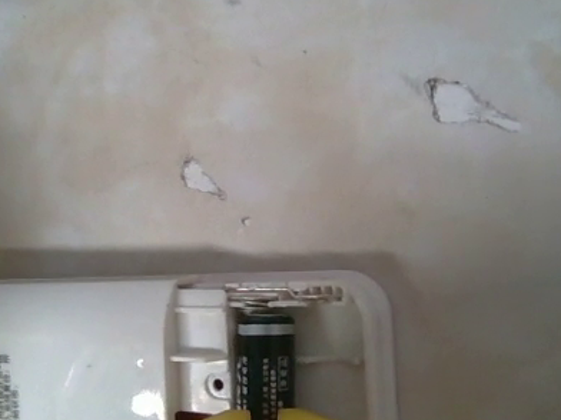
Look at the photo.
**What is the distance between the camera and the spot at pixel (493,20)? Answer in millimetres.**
94 millimetres.

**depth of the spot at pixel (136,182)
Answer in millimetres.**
122 millimetres.

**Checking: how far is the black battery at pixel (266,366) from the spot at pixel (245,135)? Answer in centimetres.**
4.5 centimetres.

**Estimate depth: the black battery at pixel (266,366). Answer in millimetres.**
93 millimetres.

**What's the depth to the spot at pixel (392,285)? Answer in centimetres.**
9.8 centimetres.

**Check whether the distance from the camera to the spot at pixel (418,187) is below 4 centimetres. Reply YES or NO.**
NO.

